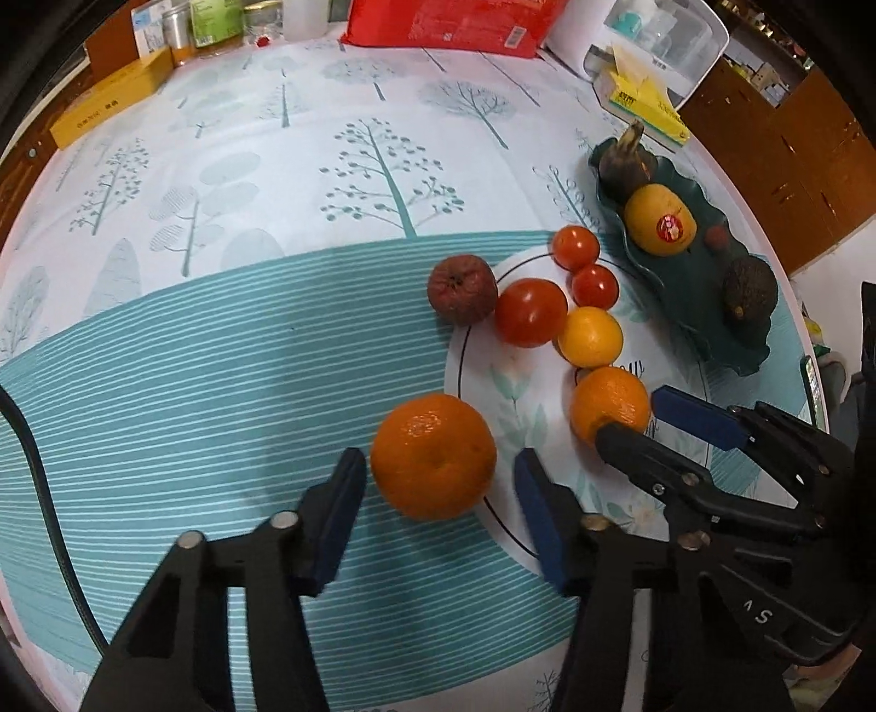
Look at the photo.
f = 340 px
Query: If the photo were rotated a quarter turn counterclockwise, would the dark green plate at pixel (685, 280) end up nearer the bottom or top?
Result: top
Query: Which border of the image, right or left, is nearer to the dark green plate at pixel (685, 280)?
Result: right
